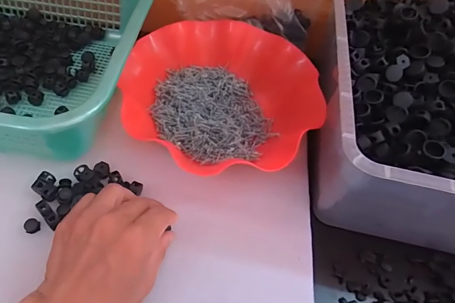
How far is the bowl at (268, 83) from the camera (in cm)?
41.3
